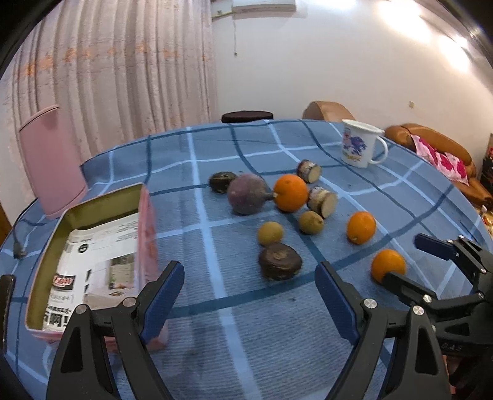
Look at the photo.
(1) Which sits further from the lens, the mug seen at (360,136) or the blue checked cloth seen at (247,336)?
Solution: mug
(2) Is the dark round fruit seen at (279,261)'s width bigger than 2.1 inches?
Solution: no
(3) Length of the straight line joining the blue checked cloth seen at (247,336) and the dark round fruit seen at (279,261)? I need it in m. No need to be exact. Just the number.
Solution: 0.07
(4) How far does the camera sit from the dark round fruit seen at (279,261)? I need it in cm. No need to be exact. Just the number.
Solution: 15
